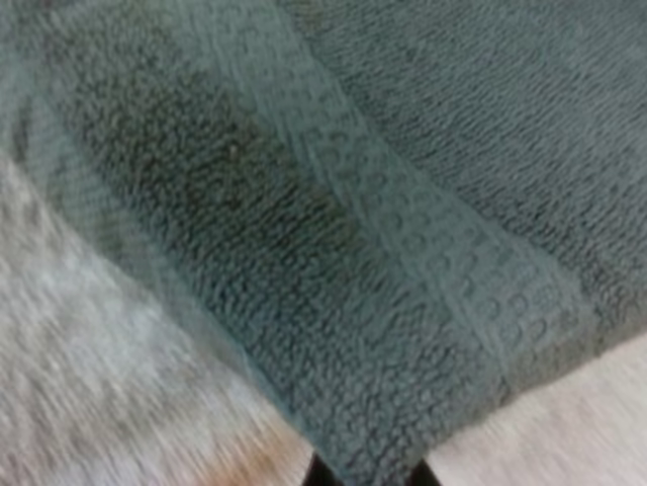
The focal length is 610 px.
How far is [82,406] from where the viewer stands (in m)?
0.13

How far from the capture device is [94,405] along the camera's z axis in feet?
0.42
